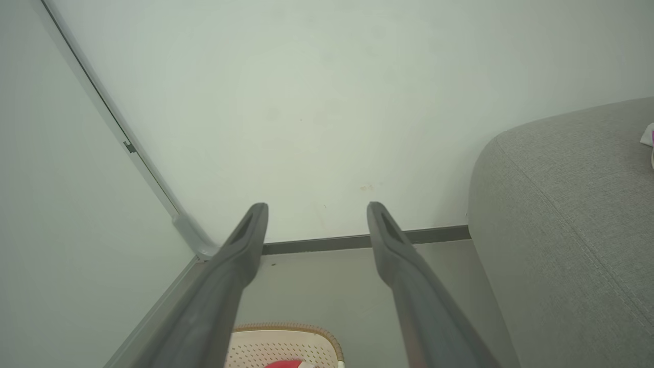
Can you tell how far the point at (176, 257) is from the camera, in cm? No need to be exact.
About 80 centimeters

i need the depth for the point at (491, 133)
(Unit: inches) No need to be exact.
About 20 inches

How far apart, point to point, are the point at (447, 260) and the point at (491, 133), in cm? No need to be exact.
About 32 centimeters

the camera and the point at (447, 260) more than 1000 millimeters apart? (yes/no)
No

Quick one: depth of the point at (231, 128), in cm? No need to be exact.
About 63 centimeters

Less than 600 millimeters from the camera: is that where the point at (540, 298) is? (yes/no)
Yes

